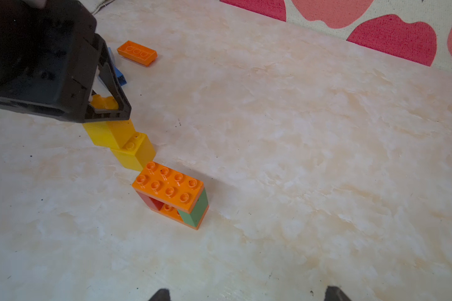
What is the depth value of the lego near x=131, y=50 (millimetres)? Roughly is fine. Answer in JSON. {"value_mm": 392}
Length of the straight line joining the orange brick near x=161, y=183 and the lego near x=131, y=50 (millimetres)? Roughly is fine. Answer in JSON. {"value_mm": 316}
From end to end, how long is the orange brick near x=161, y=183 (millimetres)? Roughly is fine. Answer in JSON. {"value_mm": 65}
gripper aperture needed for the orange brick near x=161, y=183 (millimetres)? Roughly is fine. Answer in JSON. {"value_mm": 32}
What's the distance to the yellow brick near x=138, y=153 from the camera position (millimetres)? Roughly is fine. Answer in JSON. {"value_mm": 254}
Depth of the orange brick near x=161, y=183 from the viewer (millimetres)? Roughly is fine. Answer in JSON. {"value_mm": 211}
